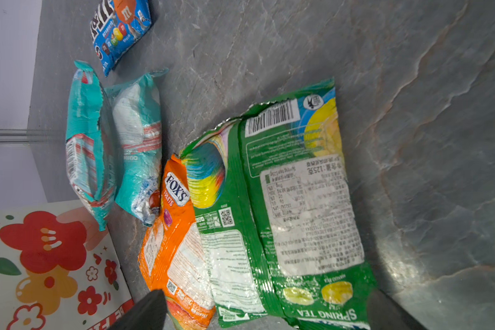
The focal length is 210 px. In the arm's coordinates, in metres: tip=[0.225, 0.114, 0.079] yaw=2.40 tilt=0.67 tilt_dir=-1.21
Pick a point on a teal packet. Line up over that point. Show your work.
Teal packet: at (90, 150)
Where the gripper would land: (295, 266)
Error right in the image ~ -0.179 m
Error up in the image ~ 0.057 m
Image right, in the arm's axes = (cos(yaw), sin(yaw)) = (cos(2.40), sin(2.40)) = (-0.737, 0.675)
Image up, in the arm's axes = (-sin(yaw), cos(yaw)) = (-0.675, -0.737)
Move = error right * image right + error up * image up = -0.179 * (-0.737, 0.675) + 0.057 * (-0.675, -0.737) = (0.093, -0.163) m
Goal = tip + move = (0.225, 0.114) + (0.093, -0.163) = (0.318, -0.049) m
Distance to move = sqrt(0.093**2 + (-0.163)**2) = 0.188 m
Lined up before moving (within 0.02 m)? 0.188 >= 0.02, so no
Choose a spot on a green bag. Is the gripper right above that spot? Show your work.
Green bag: at (267, 185)
Where the gripper would land: (295, 266)
Error right in the image ~ -0.019 m
Error up in the image ~ 0.042 m
Image right, in the arm's axes = (cos(yaw), sin(yaw)) = (cos(2.40), sin(2.40)) = (-0.737, 0.675)
Image up, in the arm's axes = (-sin(yaw), cos(yaw)) = (-0.675, -0.737)
Move = error right * image right + error up * image up = -0.019 * (-0.737, 0.675) + 0.042 * (-0.675, -0.737) = (-0.014, -0.044) m
Goal = tip + move = (0.225, 0.114) + (-0.014, -0.044) = (0.211, 0.070) m
Distance to move = sqrt((-0.014)**2 + (-0.044)**2) = 0.046 m
Lined up (within 0.02 m)? 0.046 >= 0.02, so no
